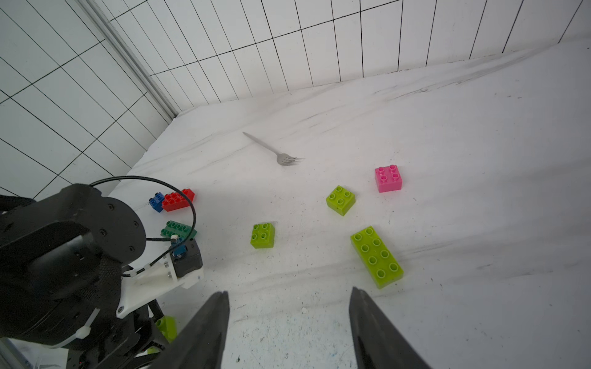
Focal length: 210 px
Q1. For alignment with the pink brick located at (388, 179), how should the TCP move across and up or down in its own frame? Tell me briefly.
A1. Go 15.0 cm to the right and 4.4 cm down.

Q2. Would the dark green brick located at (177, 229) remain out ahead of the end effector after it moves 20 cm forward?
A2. Yes

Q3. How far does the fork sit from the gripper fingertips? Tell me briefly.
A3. Around 40.0 cm, I'd say.

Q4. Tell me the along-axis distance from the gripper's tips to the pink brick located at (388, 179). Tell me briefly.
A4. Close to 22.0 cm.

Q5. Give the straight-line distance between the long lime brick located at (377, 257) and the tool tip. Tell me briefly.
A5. It's 19.4 cm.

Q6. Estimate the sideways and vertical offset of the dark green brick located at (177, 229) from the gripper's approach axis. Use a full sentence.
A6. It's 21.0 cm to the left and 15.8 cm down in the gripper's frame.

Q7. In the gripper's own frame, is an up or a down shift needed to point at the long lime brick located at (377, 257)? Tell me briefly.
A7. You'd move down.

